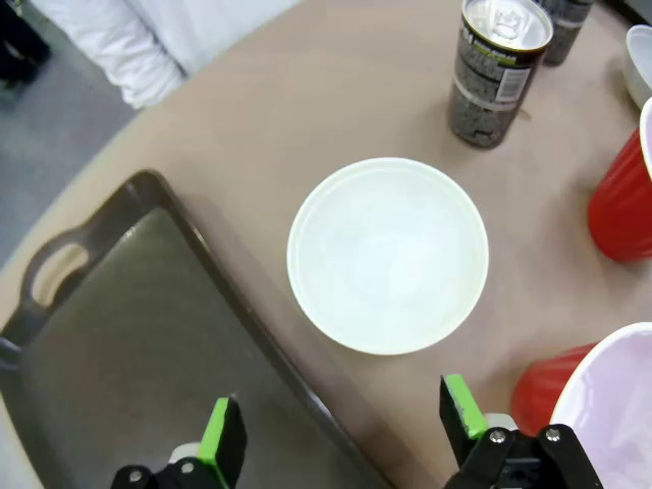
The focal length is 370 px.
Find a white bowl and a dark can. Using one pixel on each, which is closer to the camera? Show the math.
White bowl: pixel (388, 250), depth ≈ 23.8 cm
Dark can: pixel (505, 35), depth ≈ 14.7 cm
Compare the depths: 14.7 < 23.8
Closer: dark can
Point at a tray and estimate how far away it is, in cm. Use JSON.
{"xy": [116, 371], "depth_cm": 25.6}
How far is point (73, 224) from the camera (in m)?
0.299
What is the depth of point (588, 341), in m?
0.210
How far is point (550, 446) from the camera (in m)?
0.078
